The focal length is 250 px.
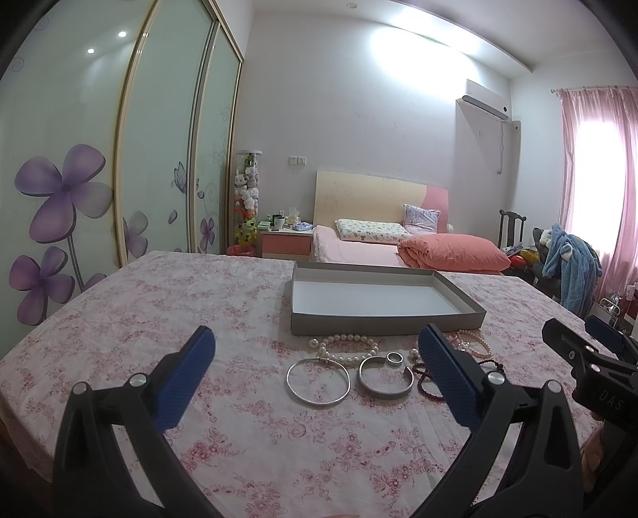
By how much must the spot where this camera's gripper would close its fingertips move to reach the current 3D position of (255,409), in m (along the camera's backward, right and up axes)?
(-0.066, -0.059, -0.107)

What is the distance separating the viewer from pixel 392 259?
1.695 m

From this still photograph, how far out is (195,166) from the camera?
4.701ft

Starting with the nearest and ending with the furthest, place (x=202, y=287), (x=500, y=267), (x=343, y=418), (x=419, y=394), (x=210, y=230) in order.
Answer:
(x=343, y=418)
(x=419, y=394)
(x=202, y=287)
(x=500, y=267)
(x=210, y=230)

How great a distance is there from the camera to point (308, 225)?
231.9 cm

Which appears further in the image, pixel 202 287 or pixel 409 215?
pixel 409 215

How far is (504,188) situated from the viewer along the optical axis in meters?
2.478

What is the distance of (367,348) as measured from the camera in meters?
0.307

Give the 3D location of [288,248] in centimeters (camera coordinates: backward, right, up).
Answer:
(-218.6, -26.5, 10.1)

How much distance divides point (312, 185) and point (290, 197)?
240 millimetres

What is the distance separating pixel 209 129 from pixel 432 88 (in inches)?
94.48

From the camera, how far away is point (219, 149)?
189.9cm

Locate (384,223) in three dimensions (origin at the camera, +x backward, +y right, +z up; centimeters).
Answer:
(-237.5, 66.1, 36.8)

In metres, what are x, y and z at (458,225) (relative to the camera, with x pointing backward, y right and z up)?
(-2.574, 1.684, 0.417)

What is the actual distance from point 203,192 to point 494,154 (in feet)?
10.909

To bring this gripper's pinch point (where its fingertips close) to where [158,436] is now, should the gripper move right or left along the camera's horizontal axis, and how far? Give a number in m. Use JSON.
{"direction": "left", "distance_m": 0.041}

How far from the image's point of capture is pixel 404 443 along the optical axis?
0.539 feet

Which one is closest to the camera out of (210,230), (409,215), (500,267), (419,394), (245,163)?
(419,394)

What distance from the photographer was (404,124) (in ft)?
7.237

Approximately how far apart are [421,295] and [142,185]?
124.2 centimetres

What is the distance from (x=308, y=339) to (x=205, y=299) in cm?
19.5

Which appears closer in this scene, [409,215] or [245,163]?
[245,163]

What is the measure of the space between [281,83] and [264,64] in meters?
0.326

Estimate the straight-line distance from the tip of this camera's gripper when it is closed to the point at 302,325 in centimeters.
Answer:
19.3

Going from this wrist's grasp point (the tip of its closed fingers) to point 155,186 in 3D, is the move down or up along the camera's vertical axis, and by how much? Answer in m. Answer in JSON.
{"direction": "up", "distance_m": 0.429}

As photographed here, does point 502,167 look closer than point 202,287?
No

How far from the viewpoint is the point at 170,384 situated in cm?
6.4
